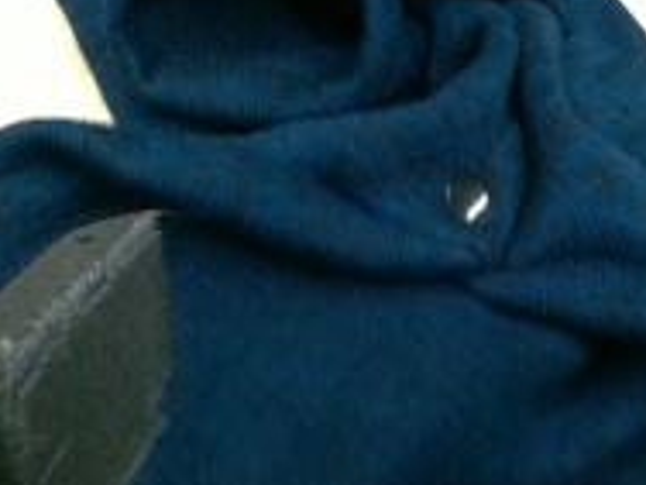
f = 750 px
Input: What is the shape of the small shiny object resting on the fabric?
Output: The small shiny object appears round.
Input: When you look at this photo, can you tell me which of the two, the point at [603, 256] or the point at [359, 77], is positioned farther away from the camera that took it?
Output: The point at [359, 77].
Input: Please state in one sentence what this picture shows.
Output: The picture shows a crumpled piece of dark blue ribbed fabric with a small, dark, shiny object on it, a worn grey object intruding at the lower left, and a pale surface visible at the upper corners.
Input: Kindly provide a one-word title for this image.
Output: Fabric
